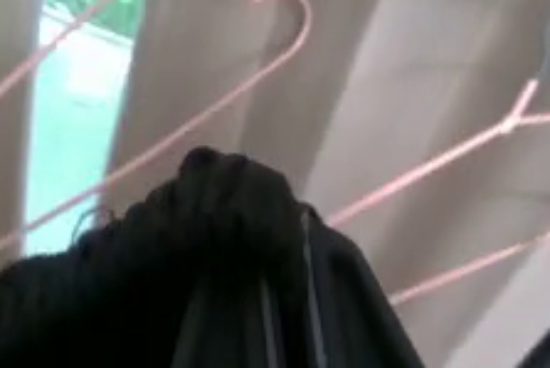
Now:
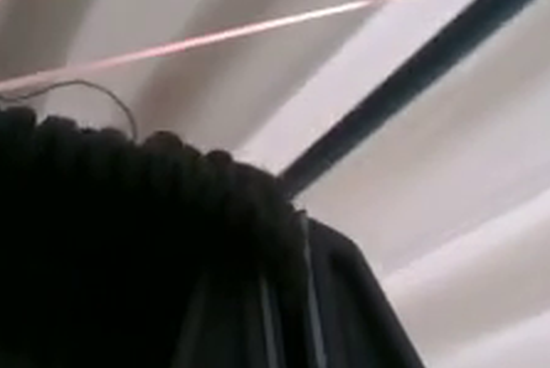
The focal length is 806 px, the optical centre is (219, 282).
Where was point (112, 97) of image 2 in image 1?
hidden
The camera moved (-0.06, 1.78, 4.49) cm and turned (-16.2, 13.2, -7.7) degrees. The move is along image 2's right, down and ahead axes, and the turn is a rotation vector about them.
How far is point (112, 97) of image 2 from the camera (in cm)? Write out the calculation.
Match in image 1: hidden, so can't triangulate
Depth by eye: about 83.8 cm
